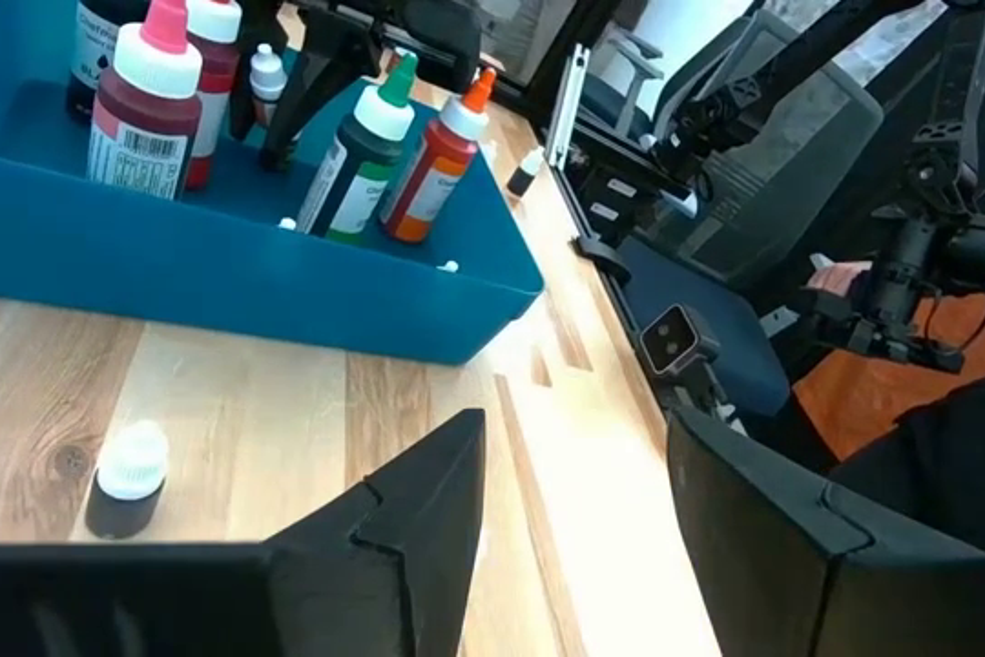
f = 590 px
Prompt: With y measured upward from the image's bottom edge, which of the small red bottle at (x=148, y=108) or the white cap at (x=132, y=458) comes first when sorting by y ascending?
Response: the white cap

Prompt: Suppose the planner flips the frame vertically. Which side, left or right, holds the small red bottle at (x=148, y=108)?
Response: left

Prompt: Would the white cap at (x=132, y=458) be on the left or right hand side of a person facing the camera head-on?
Response: right

